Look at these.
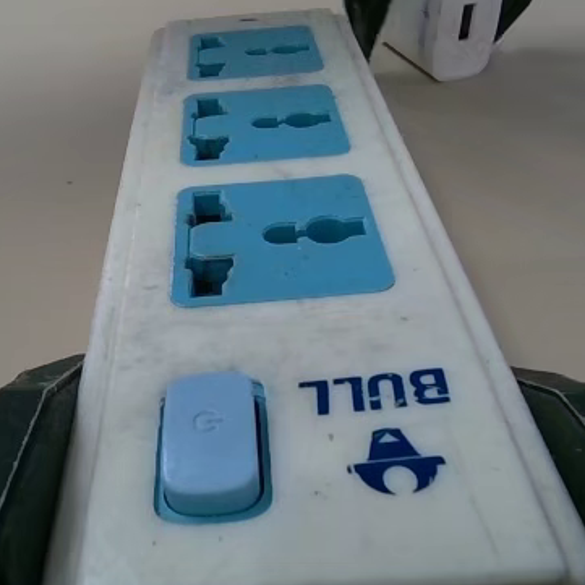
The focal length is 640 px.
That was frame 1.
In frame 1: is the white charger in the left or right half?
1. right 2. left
1
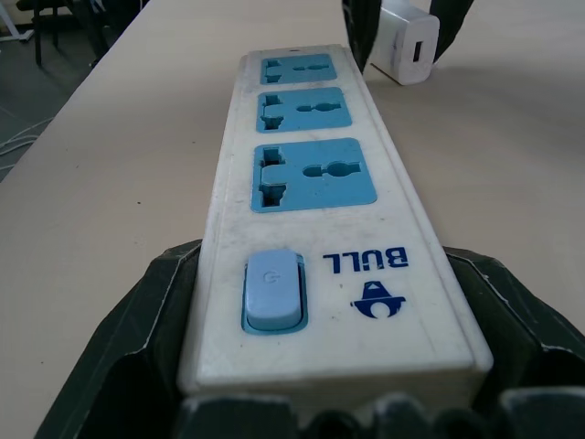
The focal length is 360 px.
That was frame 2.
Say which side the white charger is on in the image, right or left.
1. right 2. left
1
